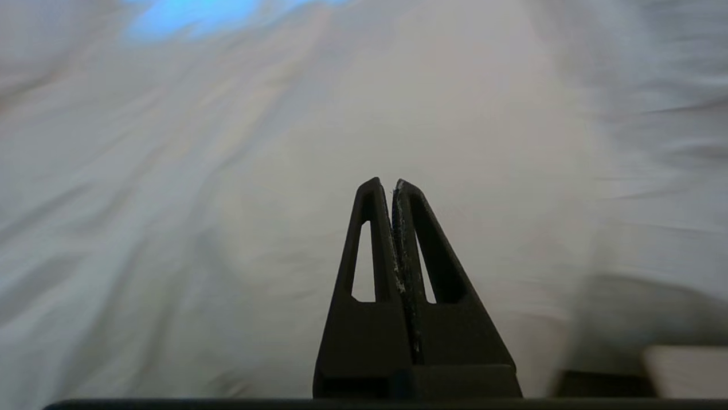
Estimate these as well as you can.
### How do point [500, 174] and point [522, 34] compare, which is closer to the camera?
point [500, 174]

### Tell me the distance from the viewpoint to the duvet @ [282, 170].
about 35.4 centimetres

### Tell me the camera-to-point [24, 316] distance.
about 40.4 centimetres

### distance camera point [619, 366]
about 44.5 centimetres

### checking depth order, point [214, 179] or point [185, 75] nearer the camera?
point [214, 179]

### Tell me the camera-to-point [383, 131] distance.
about 36.1 centimetres

